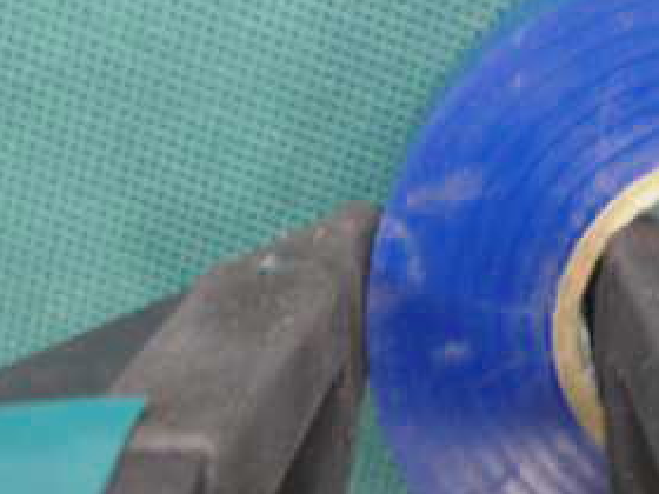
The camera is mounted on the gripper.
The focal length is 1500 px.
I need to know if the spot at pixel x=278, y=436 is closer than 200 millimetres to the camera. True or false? True.
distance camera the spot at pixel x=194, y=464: Somewhere near 95 millimetres.
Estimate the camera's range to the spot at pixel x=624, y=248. The spot at pixel x=624, y=248 sits about 141 millimetres away.
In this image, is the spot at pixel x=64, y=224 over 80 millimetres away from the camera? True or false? True.
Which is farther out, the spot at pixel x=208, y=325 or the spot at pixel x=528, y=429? The spot at pixel x=528, y=429 is further away.
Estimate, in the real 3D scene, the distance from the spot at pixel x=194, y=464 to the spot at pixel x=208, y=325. I'd say 27 millimetres.
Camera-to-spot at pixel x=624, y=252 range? 139 millimetres, roughly.
